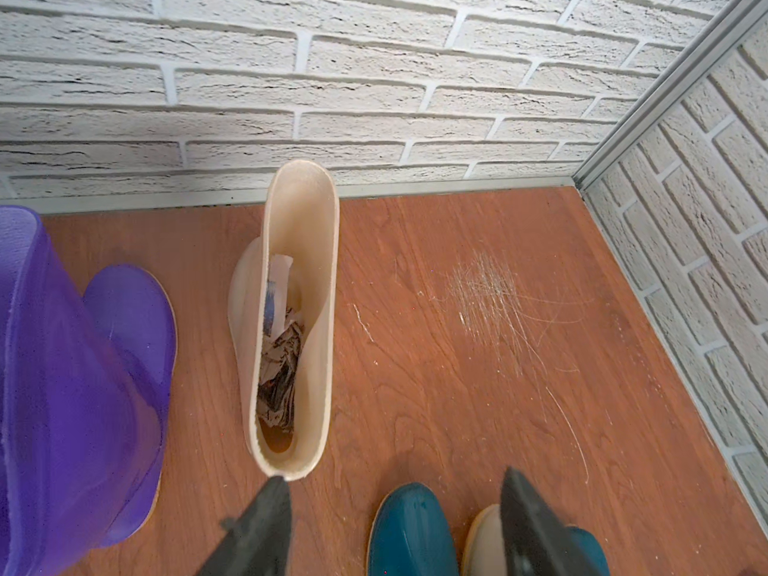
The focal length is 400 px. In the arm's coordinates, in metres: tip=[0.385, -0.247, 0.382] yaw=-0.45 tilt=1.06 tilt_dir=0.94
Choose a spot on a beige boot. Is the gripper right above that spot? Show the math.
Beige boot: at (303, 206)
Going straight down, the gripper lands at: (285, 521)
Gap right in the image ≈ -0.030 m, after correcting for the viewing angle (in raw pixels, the point is right of the landing spot)
Gap up in the image ≈ 0.162 m
Image right, in the arm's axes = (cos(yaw), sin(yaw)) = (cos(-0.45), sin(-0.45)) = (0.900, -0.435)
Image up, in the arm's axes = (-sin(yaw), cos(yaw)) = (0.435, 0.900)
Move = gap right × image right + gap up × image up = -0.030 × (0.900, -0.435) + 0.162 × (0.435, 0.900) = (0.043, 0.159) m
Target = tip + move = (0.385, -0.247) + (0.043, 0.159) = (0.428, -0.088) m
Length of the move = √(0.043² + 0.159²) = 0.165 m
Lined up (within 0.02 m)? 0.165 ≥ 0.02, so no
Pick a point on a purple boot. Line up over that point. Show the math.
Purple boot: at (41, 370)
Going straight down, the gripper lands at: (285, 521)
Gap right in the image ≈ -0.131 m
Gap up in the image ≈ 0.048 m
Image right, in the arm's axes = (cos(yaw), sin(yaw)) = (cos(-0.45), sin(-0.45)) = (0.900, -0.435)
Image up, in the arm's axes = (-sin(yaw), cos(yaw)) = (0.435, 0.900)
Move = gap right × image right + gap up × image up = -0.131 × (0.900, -0.435) + 0.048 × (0.435, 0.900) = (-0.097, 0.100) m
Target = tip + move = (0.385, -0.247) + (-0.097, 0.100) = (0.288, -0.147) m
Length of the move = √((-0.097)² + 0.100²) = 0.139 m
Lined up before moving (within 0.02 m)? 0.139 ≥ 0.02, so no
